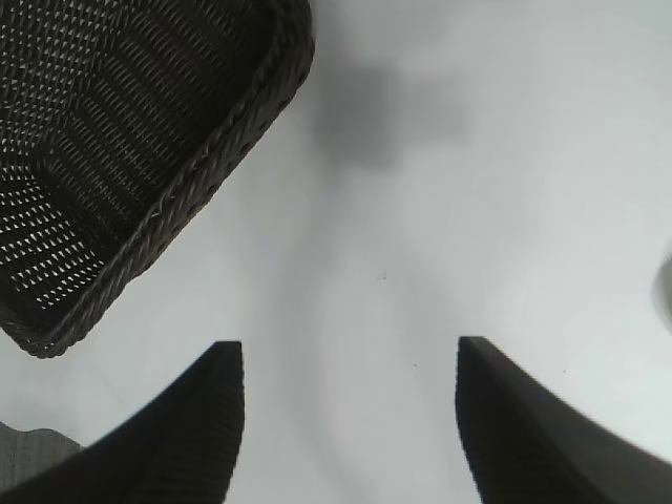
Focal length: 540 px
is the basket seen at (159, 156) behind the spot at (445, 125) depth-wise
Yes.
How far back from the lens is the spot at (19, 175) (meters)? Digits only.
0.378
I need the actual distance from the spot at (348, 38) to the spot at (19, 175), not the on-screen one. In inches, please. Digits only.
9.7
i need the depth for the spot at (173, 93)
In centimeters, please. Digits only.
34.0
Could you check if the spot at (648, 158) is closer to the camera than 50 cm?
Yes.
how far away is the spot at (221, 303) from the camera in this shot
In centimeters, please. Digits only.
35.8
